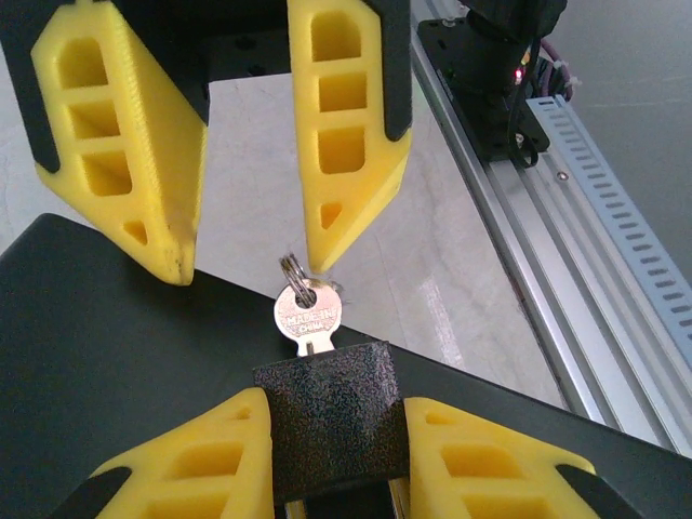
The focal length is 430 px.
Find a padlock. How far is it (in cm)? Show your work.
Location: (335, 416)
Opposite edges: (318, 355), (347, 487)
Span in pixels = sqrt((347 - 318)^2 + (487 - 355)^2) = 135 px
Real span ≈ 2.6 cm
Depth = focal length * real span / span in pixels = 430 * 2.6 / 135 = 8.3 cm
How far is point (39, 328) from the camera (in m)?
0.111
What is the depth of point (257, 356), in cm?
11.3
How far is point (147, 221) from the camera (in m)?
0.097
